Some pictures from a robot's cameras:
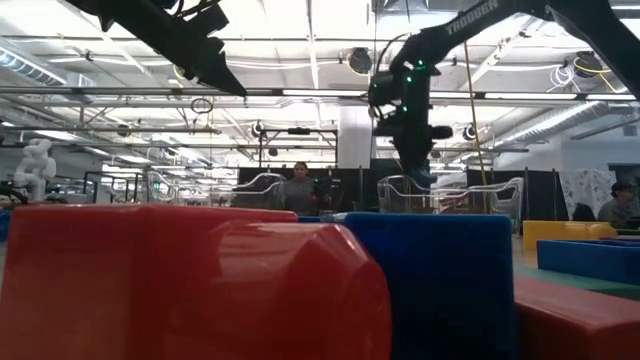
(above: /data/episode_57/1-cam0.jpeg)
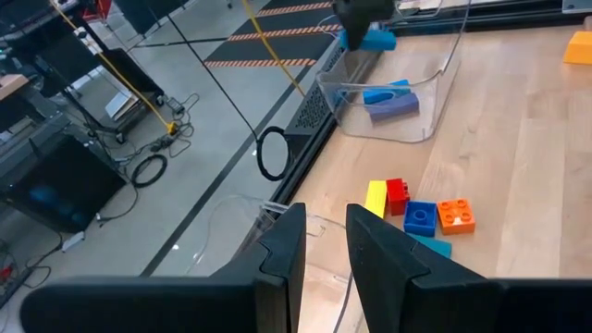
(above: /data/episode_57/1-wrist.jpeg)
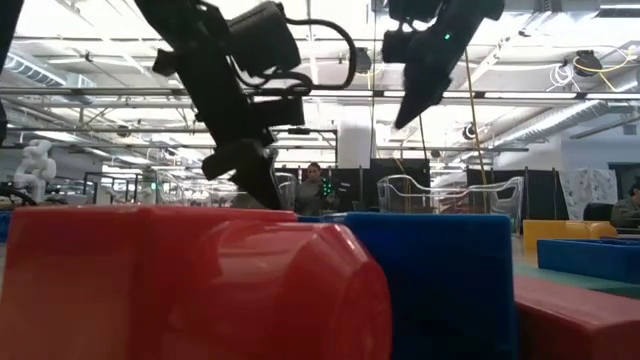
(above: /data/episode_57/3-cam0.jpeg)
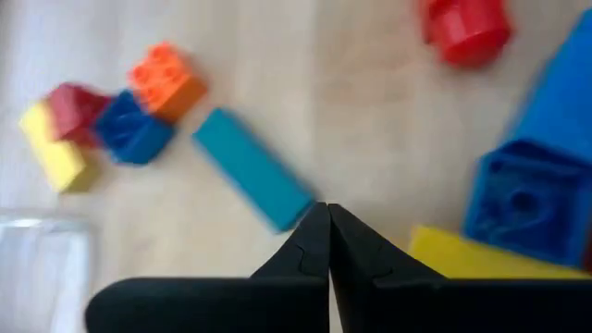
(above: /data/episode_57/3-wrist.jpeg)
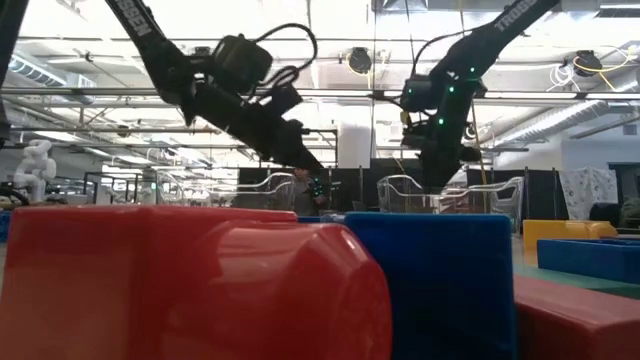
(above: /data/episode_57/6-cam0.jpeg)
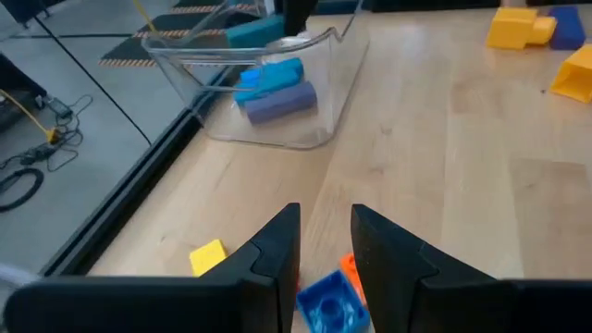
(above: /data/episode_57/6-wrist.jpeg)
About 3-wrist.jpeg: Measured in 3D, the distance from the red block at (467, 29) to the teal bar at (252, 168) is 11 cm.
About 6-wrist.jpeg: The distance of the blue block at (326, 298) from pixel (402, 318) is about 11 cm.
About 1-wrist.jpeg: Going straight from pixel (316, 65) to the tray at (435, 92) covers 207 cm.
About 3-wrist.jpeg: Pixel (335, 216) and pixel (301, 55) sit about 10 cm from each other.
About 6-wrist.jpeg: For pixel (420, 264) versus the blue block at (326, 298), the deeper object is the blue block at (326, 298).
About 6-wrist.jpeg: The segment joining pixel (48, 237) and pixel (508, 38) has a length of 185 cm.
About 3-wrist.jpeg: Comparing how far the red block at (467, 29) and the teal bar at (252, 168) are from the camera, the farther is the teal bar.
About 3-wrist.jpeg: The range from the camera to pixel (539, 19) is 13 cm.
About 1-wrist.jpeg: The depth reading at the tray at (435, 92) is 37 cm.
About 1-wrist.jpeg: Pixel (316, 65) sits 231 cm from the camera.
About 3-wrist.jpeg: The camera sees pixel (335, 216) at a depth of 9 cm.
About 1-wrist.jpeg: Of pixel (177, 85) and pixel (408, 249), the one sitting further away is pixel (177, 85).
